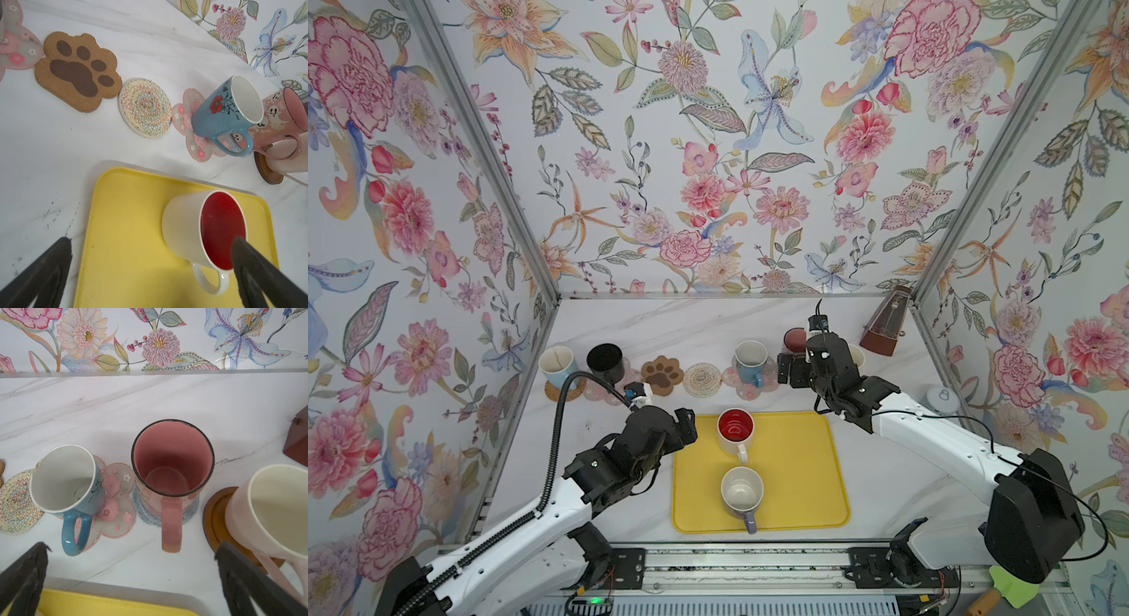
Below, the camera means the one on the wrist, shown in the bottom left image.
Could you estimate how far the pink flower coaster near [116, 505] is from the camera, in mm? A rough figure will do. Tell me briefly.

287 mm.

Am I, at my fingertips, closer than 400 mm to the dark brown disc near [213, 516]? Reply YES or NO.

YES

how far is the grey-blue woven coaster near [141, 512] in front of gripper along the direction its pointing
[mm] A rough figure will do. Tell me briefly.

The grey-blue woven coaster near [141, 512]: 143 mm.

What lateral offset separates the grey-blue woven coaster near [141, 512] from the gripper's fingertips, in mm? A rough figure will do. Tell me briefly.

It comes to 20 mm to the right.

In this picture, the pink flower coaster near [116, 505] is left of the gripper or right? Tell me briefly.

The pink flower coaster near [116, 505]? left.

